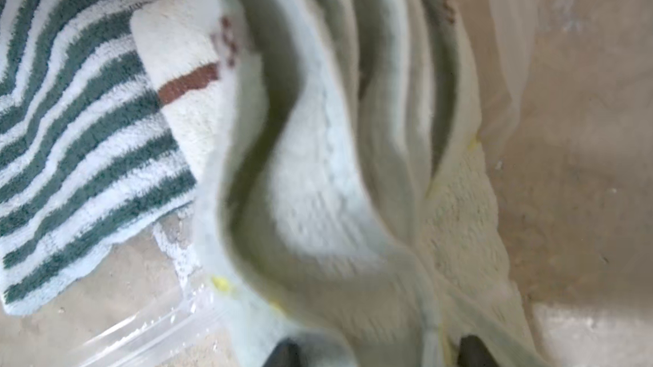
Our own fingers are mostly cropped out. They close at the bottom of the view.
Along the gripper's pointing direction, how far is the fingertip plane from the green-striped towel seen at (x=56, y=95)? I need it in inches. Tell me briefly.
Around 3.1 in to go.

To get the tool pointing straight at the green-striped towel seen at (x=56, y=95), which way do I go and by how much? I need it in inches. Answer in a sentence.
Adjust 5.0 in to the left and 1.4 in up.

